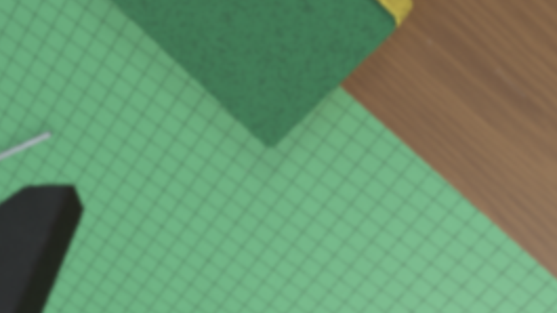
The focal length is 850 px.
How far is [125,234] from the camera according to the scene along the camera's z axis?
410 millimetres

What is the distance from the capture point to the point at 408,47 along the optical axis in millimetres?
325

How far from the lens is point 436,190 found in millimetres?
347

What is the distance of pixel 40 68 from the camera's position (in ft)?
1.270

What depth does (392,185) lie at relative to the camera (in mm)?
353

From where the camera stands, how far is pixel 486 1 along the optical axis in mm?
307

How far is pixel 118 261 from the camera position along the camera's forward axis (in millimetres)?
418

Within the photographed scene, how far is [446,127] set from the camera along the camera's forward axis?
33.4 centimetres
